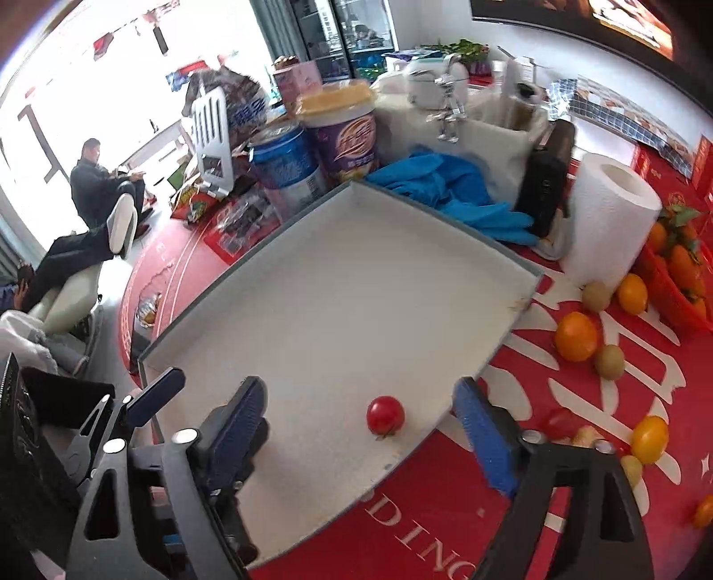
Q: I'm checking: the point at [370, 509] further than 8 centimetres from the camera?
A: Yes.
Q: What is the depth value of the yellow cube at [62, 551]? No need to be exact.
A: Yellow cube not found.
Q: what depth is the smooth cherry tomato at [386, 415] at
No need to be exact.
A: 14 centimetres.
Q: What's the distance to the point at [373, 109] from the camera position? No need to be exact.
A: 21 centimetres.
